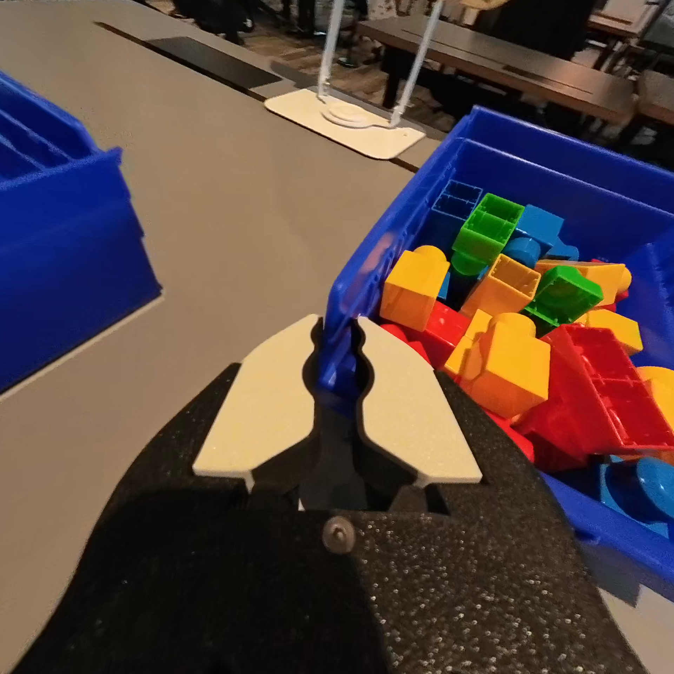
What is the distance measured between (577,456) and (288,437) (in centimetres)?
15.0

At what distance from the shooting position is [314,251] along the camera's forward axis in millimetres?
273

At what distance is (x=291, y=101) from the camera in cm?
45.5

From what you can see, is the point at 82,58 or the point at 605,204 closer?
the point at 605,204

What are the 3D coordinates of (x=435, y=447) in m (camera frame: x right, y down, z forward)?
(0.023, 0.026, 0.067)

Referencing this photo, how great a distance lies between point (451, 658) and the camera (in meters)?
0.037

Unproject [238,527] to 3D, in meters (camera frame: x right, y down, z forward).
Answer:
(-0.017, 0.033, 0.049)

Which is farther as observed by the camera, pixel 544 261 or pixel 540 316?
pixel 544 261

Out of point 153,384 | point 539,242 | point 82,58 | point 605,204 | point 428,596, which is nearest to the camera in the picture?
point 428,596

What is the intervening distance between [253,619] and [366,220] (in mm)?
323

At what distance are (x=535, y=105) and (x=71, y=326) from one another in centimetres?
178.9

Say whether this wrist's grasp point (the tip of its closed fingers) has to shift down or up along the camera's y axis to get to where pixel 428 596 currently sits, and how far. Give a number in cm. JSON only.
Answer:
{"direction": "down", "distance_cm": 4.9}

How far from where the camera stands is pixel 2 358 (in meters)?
0.152

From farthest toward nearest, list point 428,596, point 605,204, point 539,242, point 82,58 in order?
point 82,58 > point 605,204 > point 539,242 > point 428,596

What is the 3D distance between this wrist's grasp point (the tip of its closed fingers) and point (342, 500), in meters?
0.104

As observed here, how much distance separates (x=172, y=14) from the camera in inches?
112.71

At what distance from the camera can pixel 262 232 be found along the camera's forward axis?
0.276 metres

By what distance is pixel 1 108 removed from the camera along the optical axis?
17.2 cm

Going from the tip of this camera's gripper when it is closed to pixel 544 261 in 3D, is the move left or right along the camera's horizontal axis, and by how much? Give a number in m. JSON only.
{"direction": "right", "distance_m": 0.166}

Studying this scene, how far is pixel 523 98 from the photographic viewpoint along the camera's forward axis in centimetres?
128.7

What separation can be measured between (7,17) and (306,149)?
0.616 metres

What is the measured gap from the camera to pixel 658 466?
0.122 meters

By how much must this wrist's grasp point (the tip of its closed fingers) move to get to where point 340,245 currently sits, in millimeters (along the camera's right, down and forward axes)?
(4, -81, 139)

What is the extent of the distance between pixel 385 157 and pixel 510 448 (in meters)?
0.428

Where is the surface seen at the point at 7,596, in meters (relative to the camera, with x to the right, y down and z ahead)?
(-0.141, 0.111, 0.121)

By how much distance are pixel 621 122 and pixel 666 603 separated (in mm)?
1585

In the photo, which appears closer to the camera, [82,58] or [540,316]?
[540,316]
